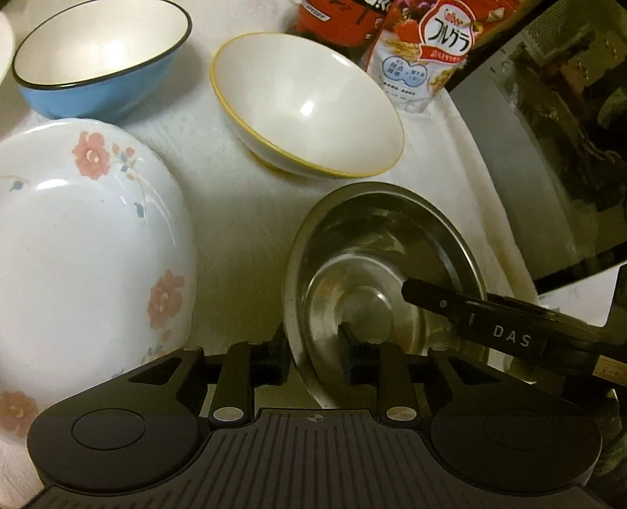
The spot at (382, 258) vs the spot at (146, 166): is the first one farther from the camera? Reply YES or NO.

YES

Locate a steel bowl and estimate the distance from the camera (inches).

(376, 282), 7.8 inches

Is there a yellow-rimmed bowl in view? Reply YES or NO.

YES

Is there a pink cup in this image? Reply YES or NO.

NO

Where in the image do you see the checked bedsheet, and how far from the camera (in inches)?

I can't spot any checked bedsheet.

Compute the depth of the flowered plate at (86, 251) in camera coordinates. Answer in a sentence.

I'd estimate 5.3 inches.

